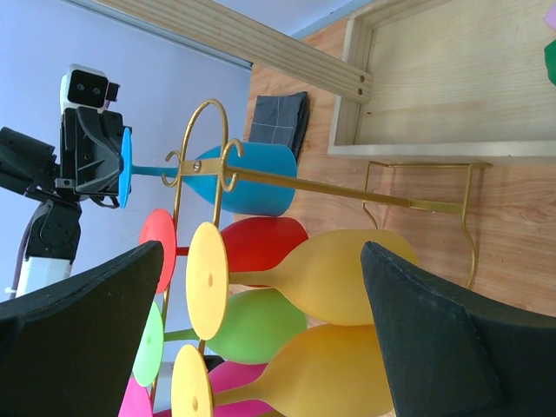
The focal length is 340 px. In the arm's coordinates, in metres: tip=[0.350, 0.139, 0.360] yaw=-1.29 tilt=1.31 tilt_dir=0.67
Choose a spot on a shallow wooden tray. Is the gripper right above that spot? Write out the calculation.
Shallow wooden tray: pixel (462, 91)
Spot straight below the gripper: (544, 271)
Offset right in the picture ≈ -0.049 m
Offset up in the picture ≈ 0.227 m
Picture right, in the arm's axes = (cos(yaw), sin(yaw)) = (cos(-1.29), sin(-1.29)) = (0.277, -0.961)
Picture up, in the arm's axes = (-sin(yaw), cos(yaw)) = (0.961, 0.277)
Move = offset right * picture right + offset up * picture up = -0.049 * (0.277, -0.961) + 0.227 * (0.961, 0.277) = (0.205, 0.110) m
Goal = tip + move = (0.350, 0.139) + (0.205, 0.110) = (0.555, 0.249) m
Distance to move = sqrt(0.205^2 + 0.110^2) = 0.233 m
Lined up (within 0.02 m)? 0.233 >= 0.02, so no
